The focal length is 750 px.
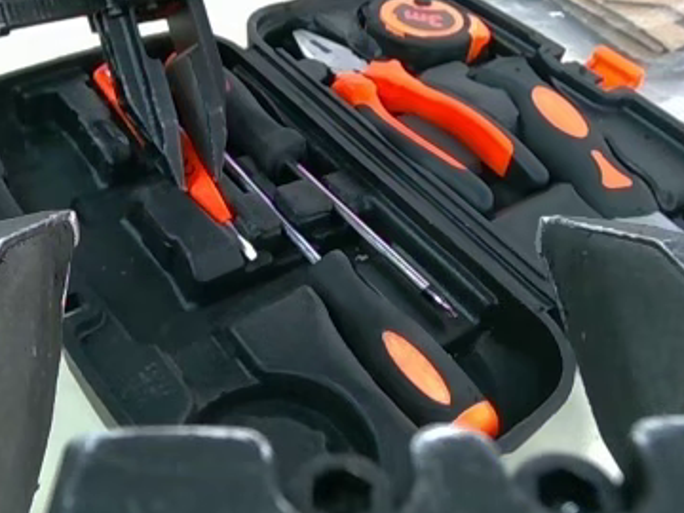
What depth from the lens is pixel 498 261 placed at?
284mm

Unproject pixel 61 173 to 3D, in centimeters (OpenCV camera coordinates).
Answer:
(-11.3, -3.4, 29.5)

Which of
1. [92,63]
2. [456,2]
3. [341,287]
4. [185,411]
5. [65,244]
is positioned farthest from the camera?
[456,2]

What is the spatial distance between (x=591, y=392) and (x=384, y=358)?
154 millimetres

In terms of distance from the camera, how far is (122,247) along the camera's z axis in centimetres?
27.4

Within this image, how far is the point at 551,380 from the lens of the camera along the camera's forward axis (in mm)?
252

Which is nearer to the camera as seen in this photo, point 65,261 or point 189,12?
point 65,261

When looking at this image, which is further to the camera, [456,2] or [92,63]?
[456,2]

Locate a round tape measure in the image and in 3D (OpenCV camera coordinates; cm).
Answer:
(420,16), at (4.1, -12.8, 40.2)

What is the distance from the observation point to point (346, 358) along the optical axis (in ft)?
0.798

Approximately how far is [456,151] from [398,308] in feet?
0.339

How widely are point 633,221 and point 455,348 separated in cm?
10.3

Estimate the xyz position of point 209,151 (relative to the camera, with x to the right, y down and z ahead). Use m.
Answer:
(-0.051, -0.041, 0.289)

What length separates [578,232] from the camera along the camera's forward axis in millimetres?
97

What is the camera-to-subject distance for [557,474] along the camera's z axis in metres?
0.055

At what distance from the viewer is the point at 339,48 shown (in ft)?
1.239

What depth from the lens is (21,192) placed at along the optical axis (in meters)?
0.281

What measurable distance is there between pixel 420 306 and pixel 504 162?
9.2cm
